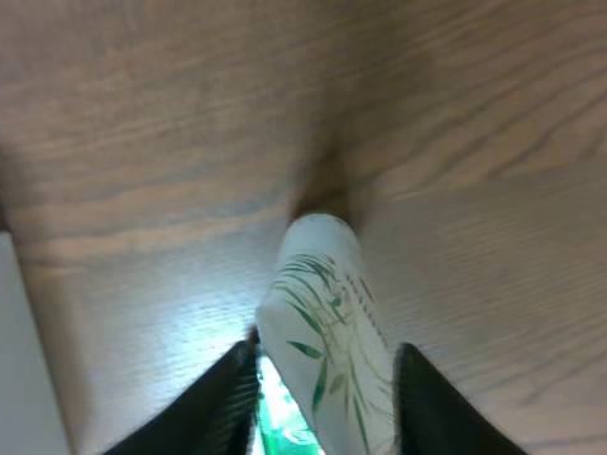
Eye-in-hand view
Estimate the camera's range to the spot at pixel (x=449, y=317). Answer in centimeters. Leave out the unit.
29.6
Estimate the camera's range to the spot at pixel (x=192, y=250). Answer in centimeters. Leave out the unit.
28.8
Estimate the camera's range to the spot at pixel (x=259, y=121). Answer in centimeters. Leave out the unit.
27.1
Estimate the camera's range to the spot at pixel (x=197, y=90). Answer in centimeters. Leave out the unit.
26.8
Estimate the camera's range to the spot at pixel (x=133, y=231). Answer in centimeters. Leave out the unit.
28.6
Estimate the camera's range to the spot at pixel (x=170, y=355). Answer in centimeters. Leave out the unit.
30.3
